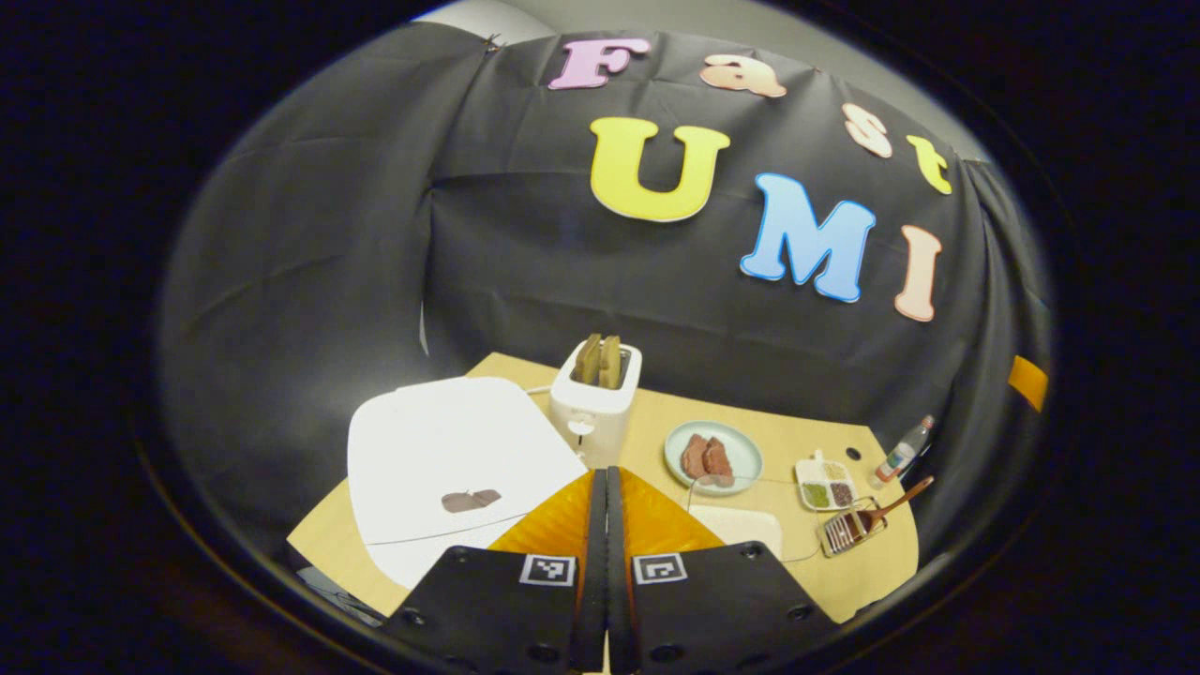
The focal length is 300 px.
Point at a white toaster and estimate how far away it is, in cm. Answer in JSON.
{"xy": [589, 409], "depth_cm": 49.1}
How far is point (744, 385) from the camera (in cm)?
78.4
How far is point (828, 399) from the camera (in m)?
0.707
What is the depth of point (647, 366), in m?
0.848
